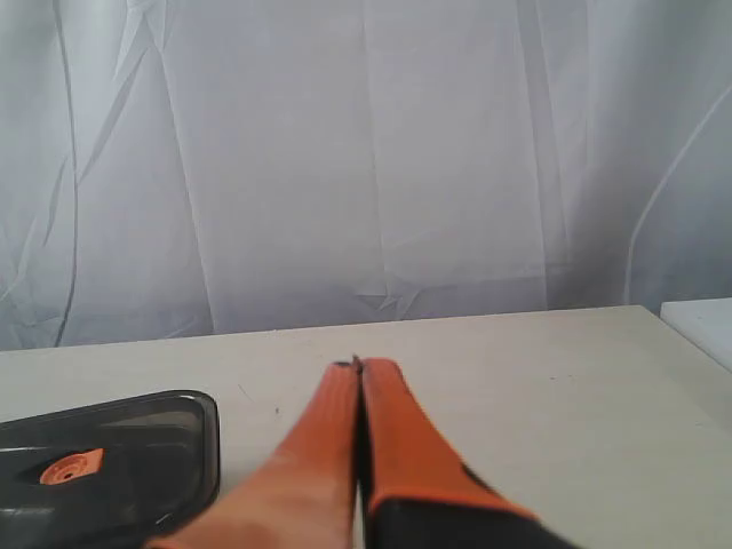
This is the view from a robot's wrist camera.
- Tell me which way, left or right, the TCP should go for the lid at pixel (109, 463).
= left
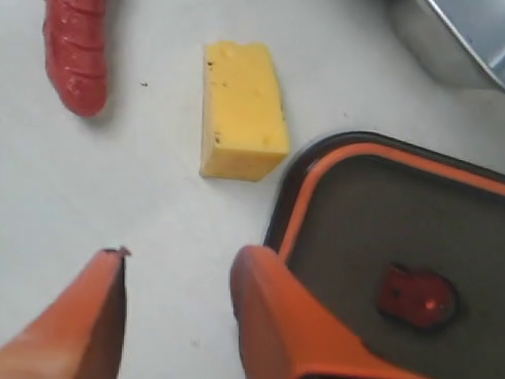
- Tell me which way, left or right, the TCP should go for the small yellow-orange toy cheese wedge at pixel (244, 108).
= right
